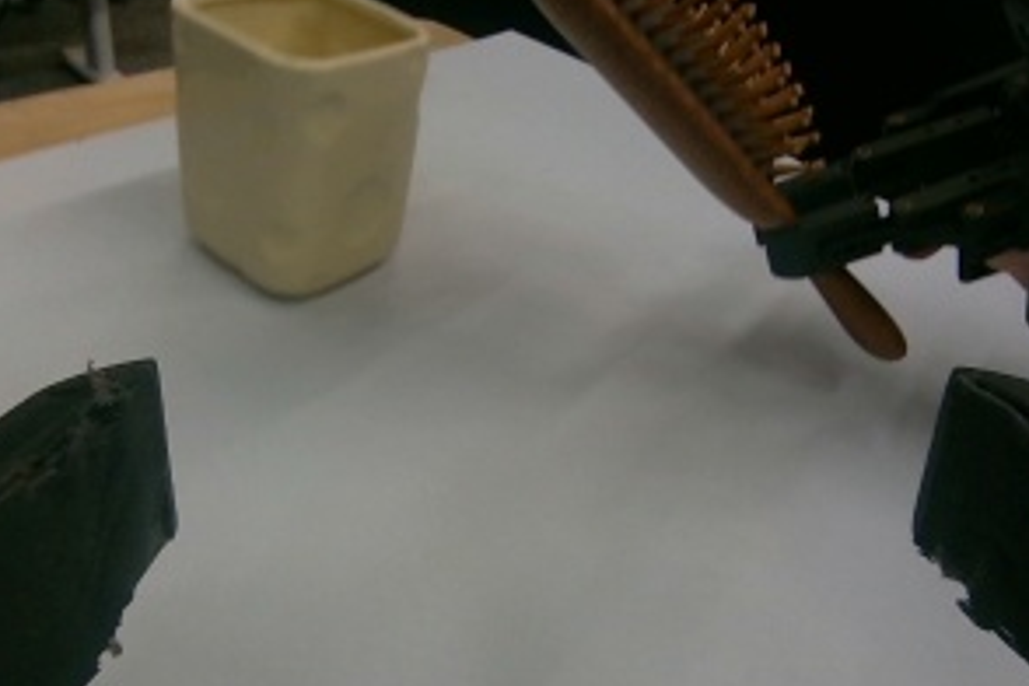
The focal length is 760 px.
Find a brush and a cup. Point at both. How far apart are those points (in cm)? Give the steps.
Brush: pixel (684, 64), depth ≈ 25.4 cm
Cup: pixel (295, 127), depth ≈ 27.8 cm
Gap across the image ≈ 13.7 cm
Depth gap = 27.8 - 25.4 = 2.4 cm
Distance = √(gap across the image² + depth gap²) = √(13.7² + 2.4²) = 13.9 cm
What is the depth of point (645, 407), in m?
0.33
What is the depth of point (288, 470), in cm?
27.2
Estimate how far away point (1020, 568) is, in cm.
7.5
